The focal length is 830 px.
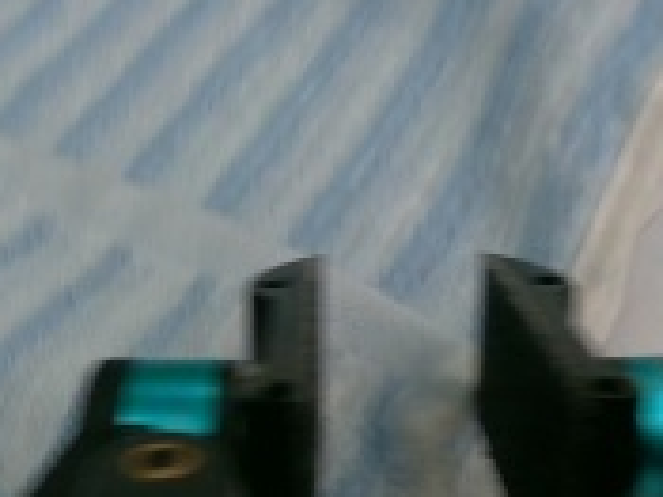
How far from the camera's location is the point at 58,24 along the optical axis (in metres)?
0.201

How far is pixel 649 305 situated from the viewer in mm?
134

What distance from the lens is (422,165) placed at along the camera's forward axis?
0.157 meters

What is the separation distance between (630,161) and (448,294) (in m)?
0.041

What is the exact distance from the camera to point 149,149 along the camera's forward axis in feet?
0.559

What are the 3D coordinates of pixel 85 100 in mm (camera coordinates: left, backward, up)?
(54, -183, 32)

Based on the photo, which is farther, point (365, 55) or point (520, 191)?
point (365, 55)

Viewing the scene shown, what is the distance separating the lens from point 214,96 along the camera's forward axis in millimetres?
177

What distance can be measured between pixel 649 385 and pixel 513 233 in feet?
0.202

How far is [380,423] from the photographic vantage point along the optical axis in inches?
4.08

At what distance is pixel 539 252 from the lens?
0.429ft

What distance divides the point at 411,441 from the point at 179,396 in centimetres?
3.8

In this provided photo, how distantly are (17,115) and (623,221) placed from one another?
0.424 ft

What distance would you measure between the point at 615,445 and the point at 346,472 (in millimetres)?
39

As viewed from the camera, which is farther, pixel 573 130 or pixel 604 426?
pixel 573 130

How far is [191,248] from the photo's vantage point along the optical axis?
146 millimetres

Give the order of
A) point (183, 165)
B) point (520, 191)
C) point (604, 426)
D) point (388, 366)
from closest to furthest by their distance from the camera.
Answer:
point (604, 426)
point (388, 366)
point (520, 191)
point (183, 165)

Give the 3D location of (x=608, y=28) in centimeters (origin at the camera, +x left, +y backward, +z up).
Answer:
(-5.1, -15.6, 4.0)

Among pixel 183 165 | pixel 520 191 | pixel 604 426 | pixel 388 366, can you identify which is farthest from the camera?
pixel 183 165

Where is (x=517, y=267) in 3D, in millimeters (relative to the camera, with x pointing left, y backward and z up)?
(-22, -97, -2)

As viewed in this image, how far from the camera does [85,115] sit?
180 mm

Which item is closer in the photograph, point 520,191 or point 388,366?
point 388,366

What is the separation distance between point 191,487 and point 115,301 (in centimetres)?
7.6
